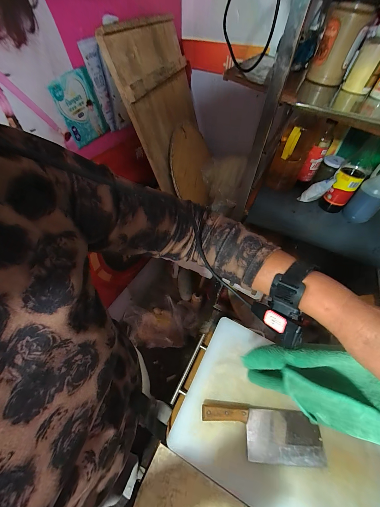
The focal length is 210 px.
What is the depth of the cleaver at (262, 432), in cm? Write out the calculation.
Edge pixels: (202, 420), (320, 435)
Real span: about 28.3 cm
Span in the image = sqrt((320 - 202)^2 + (435 - 420)^2) = 119 px
Distance = focal length * real span / span in the image = 210 * 28.3 / 119 = 49.9 cm
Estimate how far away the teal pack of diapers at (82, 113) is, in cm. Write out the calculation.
Edge pixels: (63, 73), (96, 139)
Real span: about 22.4 cm
Span in the image = sqrt((96 - 63)^2 + (139 - 73)^2) = 74 px
Distance = focal length * real span / span in the image = 210 * 22.4 / 74 = 63.6 cm
